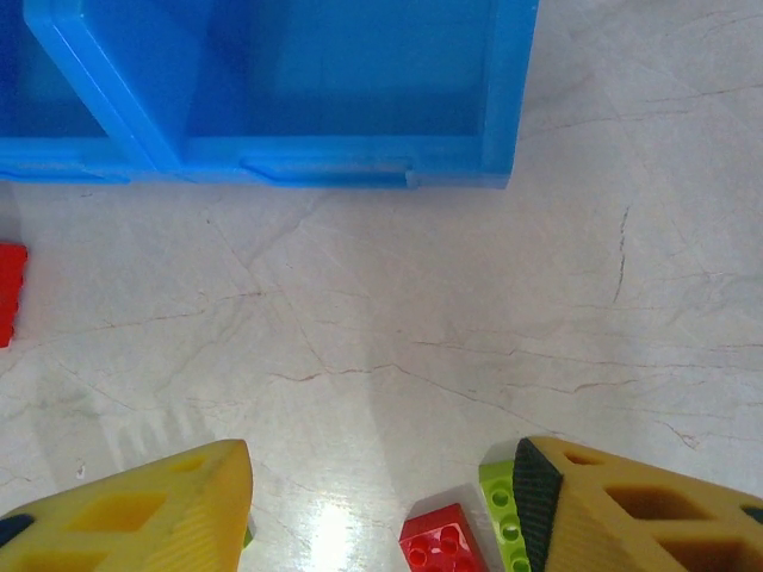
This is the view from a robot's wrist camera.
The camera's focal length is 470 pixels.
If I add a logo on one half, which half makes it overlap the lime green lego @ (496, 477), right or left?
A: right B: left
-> A
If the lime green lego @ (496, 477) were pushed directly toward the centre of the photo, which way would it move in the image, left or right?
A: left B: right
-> A
